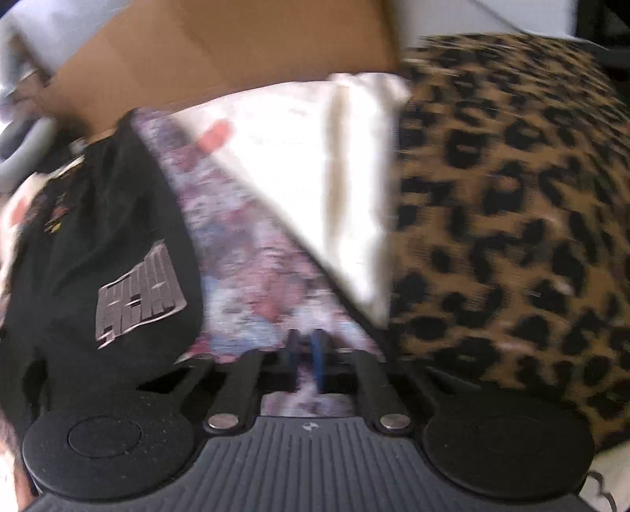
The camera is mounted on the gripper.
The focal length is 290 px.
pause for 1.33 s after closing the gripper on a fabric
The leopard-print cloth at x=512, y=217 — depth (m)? I'd estimate 0.087 m.
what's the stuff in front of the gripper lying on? looks like a cream-colored fabric
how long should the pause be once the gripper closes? 1.33 s
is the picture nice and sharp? no, it's rather soft and blurry, especially on the fabrics.
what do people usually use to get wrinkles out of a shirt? an iron or a steamer
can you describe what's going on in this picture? a dark gripper at the bottom of the view is facing several pieces of fabric lying next to each other. there's a black one with a pale graphic, a floral one in pinks and blues, and a leopard-print one on the right. a cream fabric shows between them, and a piece of cardboard sits behind.
